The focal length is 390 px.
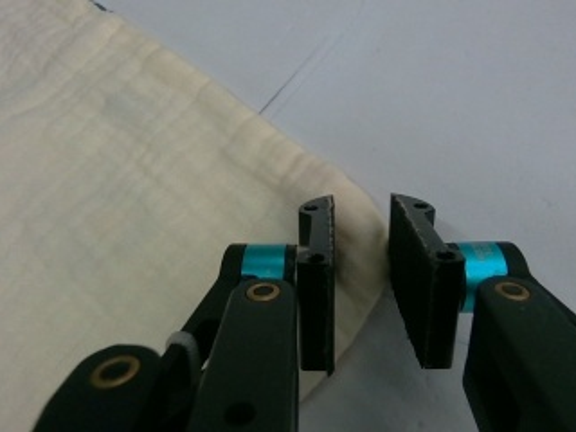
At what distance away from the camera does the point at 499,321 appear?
57 mm

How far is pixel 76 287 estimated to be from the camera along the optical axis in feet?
0.41

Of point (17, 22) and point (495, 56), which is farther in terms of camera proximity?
point (17, 22)

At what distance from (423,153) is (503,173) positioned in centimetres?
2.4

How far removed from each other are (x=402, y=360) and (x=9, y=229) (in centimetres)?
13.5

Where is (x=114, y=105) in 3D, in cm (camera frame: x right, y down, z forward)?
(-6.6, -4.2, 15.5)

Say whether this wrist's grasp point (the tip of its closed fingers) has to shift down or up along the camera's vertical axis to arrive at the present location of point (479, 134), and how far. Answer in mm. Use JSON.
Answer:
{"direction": "up", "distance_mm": 32}

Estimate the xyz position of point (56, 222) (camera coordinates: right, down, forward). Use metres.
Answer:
(-0.077, 0.002, 0.138)

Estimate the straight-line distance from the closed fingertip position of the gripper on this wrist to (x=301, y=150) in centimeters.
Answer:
3.6

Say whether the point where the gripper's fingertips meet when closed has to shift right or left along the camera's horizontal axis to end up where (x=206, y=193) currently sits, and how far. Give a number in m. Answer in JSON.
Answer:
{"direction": "left", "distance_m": 0.045}

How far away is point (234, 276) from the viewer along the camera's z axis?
0.260 ft

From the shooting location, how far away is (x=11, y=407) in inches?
4.53

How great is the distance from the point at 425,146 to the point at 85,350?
0.387 feet

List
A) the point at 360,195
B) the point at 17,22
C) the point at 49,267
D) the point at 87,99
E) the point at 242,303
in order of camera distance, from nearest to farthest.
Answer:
the point at 242,303
the point at 360,195
the point at 49,267
the point at 87,99
the point at 17,22

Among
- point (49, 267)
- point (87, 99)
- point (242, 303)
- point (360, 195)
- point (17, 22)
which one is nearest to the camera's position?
point (242, 303)

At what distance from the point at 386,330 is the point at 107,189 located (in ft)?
0.34

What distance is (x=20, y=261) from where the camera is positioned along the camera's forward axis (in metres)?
0.14

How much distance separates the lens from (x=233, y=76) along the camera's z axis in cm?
14.9

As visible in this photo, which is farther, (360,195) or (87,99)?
(87,99)

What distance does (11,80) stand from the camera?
0.17m

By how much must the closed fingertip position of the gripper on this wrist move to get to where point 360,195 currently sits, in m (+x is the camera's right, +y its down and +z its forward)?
(0.002, -0.012, 0.000)

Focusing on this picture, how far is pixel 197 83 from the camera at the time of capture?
0.495 ft

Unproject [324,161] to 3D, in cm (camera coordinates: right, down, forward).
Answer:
(1.2, -1.8, 12.5)

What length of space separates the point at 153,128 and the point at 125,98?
22 millimetres

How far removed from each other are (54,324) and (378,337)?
96mm

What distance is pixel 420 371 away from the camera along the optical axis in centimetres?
9.6

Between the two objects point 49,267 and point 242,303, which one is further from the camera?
point 49,267
